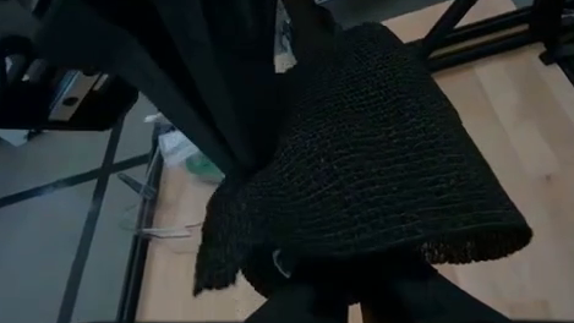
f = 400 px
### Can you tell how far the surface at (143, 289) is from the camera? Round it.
about 64 centimeters

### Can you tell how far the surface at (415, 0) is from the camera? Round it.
about 190 centimeters

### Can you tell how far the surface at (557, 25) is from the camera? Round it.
about 62 centimeters

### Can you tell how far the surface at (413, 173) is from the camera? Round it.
about 8 centimeters

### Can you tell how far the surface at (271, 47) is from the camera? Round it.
about 13 centimeters

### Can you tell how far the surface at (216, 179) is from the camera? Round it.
about 71 centimeters

